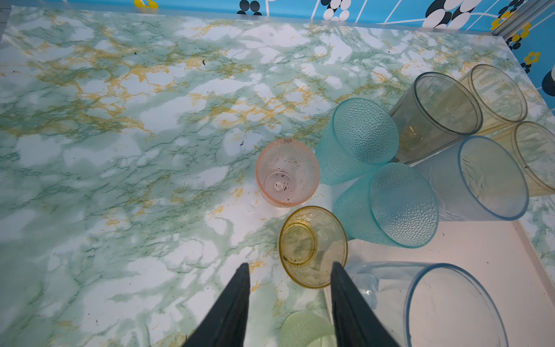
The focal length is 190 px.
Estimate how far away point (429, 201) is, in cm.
20.3
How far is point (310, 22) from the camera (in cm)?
42.6
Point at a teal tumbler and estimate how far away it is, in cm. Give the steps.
Pixel: (359, 141)
Opposite edges: (339, 105), (366, 173)
Span in the image = √((366 - 339)² + (173 - 105)²) = 73 px
True span ≈ 7.6 cm
Distance = focal length × true span / span in the image = 190 × 7.6 / 73 = 19.8 cm
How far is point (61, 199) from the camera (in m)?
0.232
